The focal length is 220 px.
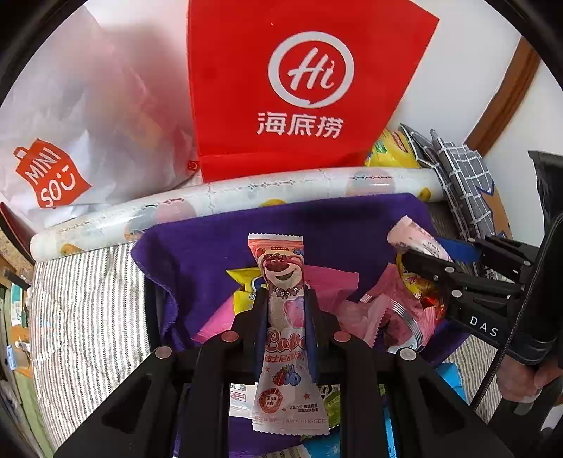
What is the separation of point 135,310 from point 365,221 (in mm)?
278

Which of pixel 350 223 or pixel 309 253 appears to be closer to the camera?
pixel 309 253

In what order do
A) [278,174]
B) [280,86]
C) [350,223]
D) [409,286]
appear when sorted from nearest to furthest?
[280,86] < [409,286] < [278,174] < [350,223]

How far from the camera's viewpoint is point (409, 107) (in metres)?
0.323

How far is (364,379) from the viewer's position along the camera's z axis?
0.171 feet

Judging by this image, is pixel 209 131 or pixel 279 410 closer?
pixel 279 410

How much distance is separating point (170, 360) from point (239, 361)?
0.024 meters

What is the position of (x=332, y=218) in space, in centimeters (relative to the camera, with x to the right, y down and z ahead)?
(5.3, -2.5, 24.3)

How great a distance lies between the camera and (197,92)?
0.494 ft

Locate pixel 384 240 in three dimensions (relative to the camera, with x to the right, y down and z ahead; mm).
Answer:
(122, 1, 250)

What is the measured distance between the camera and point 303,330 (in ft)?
0.332

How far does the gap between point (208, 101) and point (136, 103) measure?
0.078 meters

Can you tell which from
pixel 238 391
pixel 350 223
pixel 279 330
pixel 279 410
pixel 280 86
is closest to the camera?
pixel 279 410

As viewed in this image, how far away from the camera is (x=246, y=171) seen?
250mm

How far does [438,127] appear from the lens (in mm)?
375

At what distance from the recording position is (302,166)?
0.859 feet

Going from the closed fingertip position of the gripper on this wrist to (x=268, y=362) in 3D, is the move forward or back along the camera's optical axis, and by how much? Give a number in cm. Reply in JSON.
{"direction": "back", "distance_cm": 3.9}

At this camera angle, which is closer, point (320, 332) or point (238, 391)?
point (320, 332)

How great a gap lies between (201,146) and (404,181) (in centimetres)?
26.8

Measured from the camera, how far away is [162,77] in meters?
0.185

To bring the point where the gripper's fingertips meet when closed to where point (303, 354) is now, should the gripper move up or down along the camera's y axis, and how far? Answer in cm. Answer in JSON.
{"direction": "down", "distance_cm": 2.0}

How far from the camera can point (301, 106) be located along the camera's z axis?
0.190 m

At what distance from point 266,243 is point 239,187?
0.294 ft

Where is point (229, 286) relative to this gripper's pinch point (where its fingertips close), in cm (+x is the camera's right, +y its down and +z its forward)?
(-5.2, 0.8, 6.5)

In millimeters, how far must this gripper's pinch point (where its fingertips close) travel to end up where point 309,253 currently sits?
102

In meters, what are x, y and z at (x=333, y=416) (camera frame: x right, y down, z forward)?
(0.032, 0.119, 0.108)

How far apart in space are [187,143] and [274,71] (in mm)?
166
